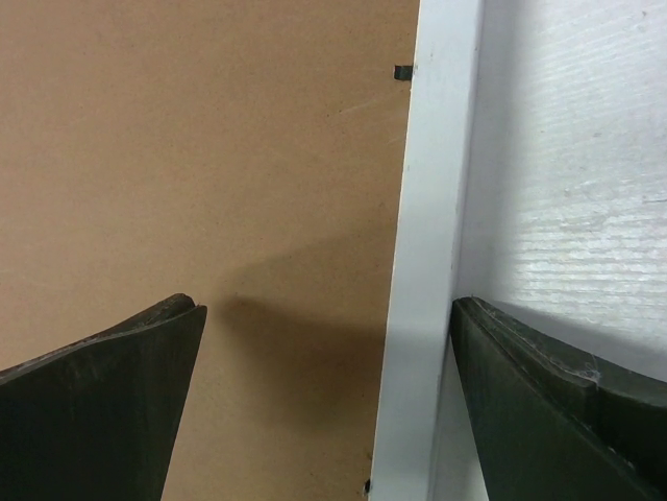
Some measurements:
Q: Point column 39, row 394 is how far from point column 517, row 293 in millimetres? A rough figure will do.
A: 126 mm
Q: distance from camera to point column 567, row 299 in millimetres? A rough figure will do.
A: 131 mm
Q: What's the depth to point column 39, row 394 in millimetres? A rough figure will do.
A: 71 mm
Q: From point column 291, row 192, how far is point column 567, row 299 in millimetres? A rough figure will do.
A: 96 mm
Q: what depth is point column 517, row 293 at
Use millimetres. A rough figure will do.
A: 141 mm
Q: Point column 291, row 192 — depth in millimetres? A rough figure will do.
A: 163 mm
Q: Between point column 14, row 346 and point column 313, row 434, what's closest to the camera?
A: Point column 313, row 434
